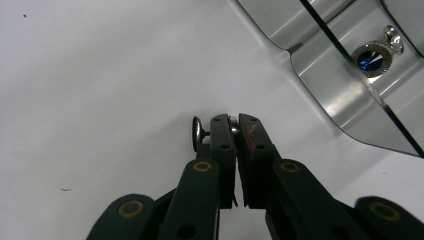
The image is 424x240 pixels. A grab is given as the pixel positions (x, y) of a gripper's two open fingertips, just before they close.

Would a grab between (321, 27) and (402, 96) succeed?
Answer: Yes

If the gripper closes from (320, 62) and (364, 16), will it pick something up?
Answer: No

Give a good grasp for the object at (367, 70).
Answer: [[341, 84], [385, 38]]

